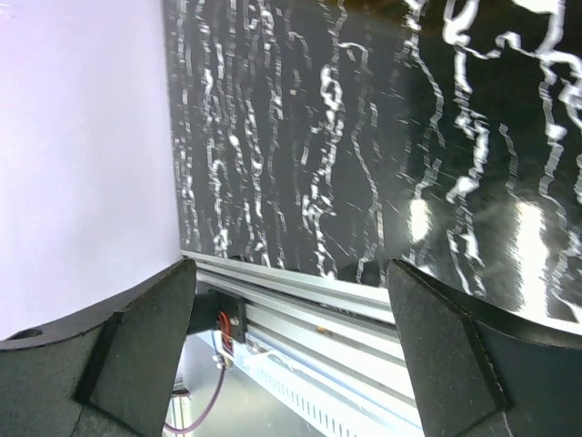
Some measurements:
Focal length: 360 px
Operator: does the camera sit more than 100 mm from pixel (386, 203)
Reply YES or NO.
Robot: YES.
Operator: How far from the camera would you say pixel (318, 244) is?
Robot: Maybe 364 mm.
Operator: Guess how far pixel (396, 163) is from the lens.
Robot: 274 mm.
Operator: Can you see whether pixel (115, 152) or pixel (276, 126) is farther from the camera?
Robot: Pixel (115, 152), I'd say.
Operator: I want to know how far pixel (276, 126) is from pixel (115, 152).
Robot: Roughly 534 mm.
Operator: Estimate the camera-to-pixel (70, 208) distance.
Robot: Around 740 mm.
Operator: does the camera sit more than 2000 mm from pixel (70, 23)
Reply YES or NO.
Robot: NO.
